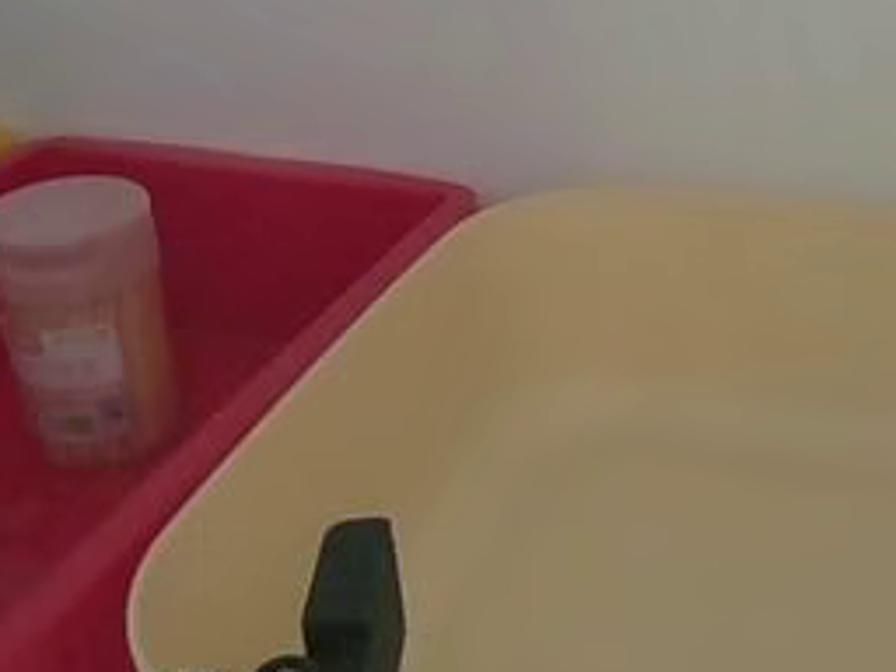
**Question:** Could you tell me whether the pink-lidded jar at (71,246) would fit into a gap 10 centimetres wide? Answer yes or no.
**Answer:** yes

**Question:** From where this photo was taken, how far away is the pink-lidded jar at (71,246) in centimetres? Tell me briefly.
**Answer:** About 39.1 centimetres from the camera.

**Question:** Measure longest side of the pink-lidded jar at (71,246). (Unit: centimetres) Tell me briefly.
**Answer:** 8.8 centimetres, roughly.

